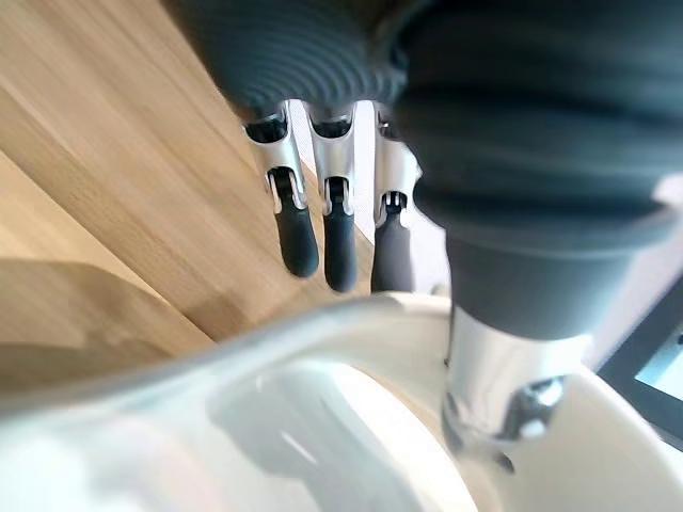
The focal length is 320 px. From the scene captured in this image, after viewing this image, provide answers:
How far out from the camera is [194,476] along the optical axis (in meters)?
0.093

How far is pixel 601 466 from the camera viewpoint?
134 millimetres

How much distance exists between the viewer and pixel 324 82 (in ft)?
0.215

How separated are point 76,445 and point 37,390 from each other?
0.062 ft

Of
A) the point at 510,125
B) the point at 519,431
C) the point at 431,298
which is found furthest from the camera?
the point at 431,298

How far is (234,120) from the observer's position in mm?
91

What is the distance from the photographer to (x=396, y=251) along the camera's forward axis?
113 millimetres

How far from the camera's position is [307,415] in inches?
3.85

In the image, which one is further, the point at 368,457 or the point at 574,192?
the point at 368,457

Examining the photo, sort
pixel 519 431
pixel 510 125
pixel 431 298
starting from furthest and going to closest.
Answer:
1. pixel 431 298
2. pixel 519 431
3. pixel 510 125

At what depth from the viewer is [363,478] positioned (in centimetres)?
10.3

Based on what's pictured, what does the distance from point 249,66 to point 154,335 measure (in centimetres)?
6.6

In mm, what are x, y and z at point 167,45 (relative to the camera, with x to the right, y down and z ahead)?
(-46, -55, 81)

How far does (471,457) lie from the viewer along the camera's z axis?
0.292ft

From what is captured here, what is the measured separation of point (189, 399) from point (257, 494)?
0.038 m

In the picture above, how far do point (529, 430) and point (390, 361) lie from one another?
0.117ft

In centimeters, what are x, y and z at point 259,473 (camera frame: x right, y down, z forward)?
(-2.8, 6.4, 9.9)

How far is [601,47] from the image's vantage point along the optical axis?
0.126 feet

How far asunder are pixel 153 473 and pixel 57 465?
0.074 feet

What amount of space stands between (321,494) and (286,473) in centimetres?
1.4

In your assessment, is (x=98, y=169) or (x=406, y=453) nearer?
(x=98, y=169)

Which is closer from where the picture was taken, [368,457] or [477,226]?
[477,226]

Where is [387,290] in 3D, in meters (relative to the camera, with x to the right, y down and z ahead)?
(0.013, 0.009, 0.111)
